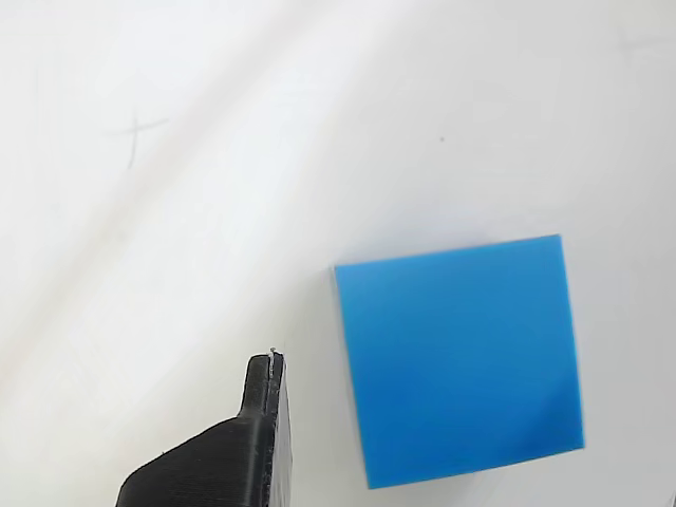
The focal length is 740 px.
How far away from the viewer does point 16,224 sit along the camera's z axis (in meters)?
0.21

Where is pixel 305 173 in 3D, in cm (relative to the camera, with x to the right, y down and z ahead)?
(-1.5, -2.5, 21.7)

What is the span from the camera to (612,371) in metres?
0.22

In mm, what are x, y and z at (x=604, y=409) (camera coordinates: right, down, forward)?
(82, 51, 223)

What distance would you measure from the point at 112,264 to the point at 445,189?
0.10m

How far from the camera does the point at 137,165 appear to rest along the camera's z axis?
8.35 inches

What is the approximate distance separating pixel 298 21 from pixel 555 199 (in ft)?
0.32

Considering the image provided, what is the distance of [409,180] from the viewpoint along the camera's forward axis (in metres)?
0.22

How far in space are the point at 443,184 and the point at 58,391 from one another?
0.449ft

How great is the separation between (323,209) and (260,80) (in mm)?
45

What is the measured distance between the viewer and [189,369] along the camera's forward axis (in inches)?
8.33

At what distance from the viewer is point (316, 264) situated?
216mm

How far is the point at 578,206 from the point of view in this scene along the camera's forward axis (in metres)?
0.22

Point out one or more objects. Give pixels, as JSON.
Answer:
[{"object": "blue cube", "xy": [459, 360]}]

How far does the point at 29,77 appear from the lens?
209 mm
